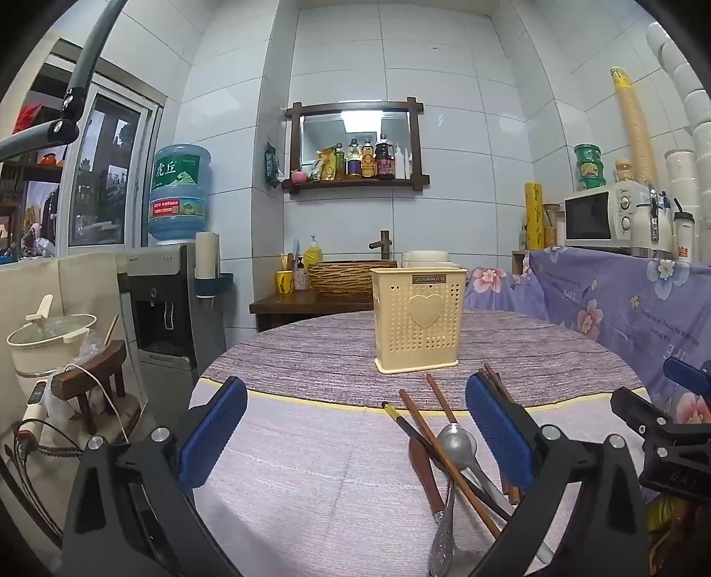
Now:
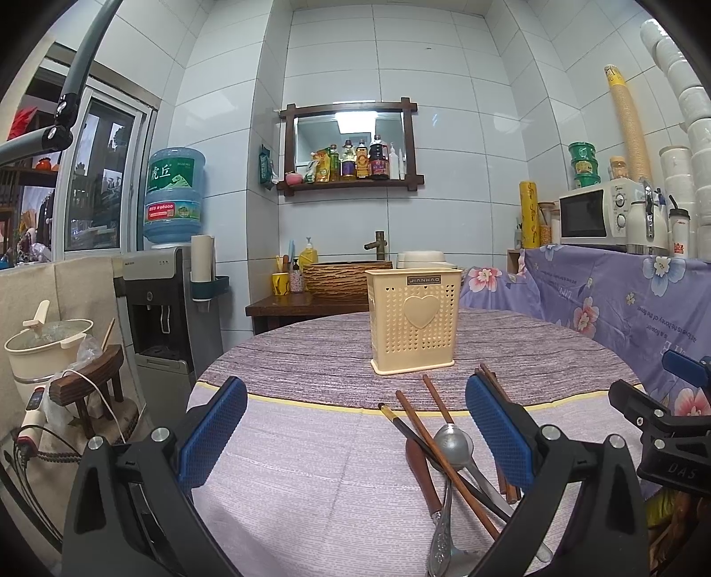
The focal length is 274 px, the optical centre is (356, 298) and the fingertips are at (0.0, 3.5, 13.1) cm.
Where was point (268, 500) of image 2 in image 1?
[270, 498]
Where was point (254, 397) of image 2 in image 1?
[257, 394]
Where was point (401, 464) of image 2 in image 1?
[404, 463]
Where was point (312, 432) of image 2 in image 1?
[315, 430]
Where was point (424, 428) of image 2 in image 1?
[427, 427]
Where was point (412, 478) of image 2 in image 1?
[415, 477]
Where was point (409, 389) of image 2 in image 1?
[412, 388]
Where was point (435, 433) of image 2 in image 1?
[439, 433]
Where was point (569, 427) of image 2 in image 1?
[572, 428]
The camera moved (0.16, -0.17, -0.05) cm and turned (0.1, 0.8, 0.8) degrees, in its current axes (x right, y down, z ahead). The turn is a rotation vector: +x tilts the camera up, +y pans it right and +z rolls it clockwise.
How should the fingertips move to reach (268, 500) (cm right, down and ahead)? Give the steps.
Match in image 1: (270, 498)
Lens distortion: too large to triangulate
Depth ≈ 16.5 cm
Right of the camera ≈ -7.0 cm
Down from the camera ≈ 16.2 cm
Offset = (right, down, depth) - fingertips = (-7.0, 16.2, 16.5) - (0.0, 3.5, 13.1) = (-7.0, 12.7, 3.4) cm
Between the fingers? no
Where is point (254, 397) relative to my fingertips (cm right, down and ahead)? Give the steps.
Match in image 1: (257, 394)
Lens distortion: too large to triangulate
Depth ≈ 33.6 cm
Right of the camera ≈ -13.9 cm
Down from the camera ≈ 13.5 cm
Offset = (right, down, depth) - fingertips = (-13.9, 13.5, 33.6) - (0.0, 3.5, 13.1) = (-13.9, 10.0, 20.5) cm
Between the fingers? no
